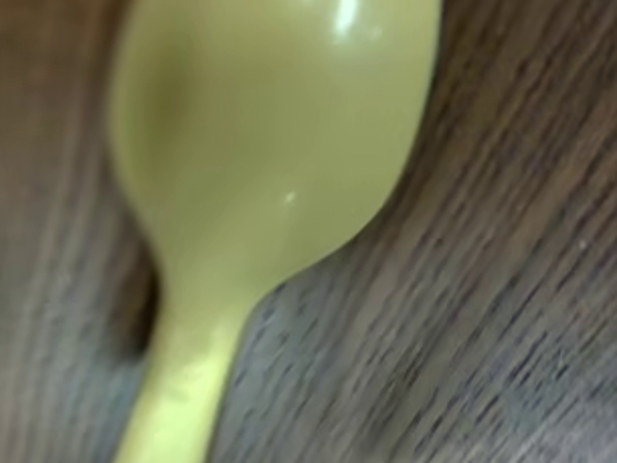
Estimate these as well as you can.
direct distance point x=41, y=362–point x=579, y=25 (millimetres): 89
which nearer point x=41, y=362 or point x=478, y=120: point x=478, y=120
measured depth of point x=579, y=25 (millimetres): 77
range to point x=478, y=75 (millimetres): 80
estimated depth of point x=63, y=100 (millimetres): 85
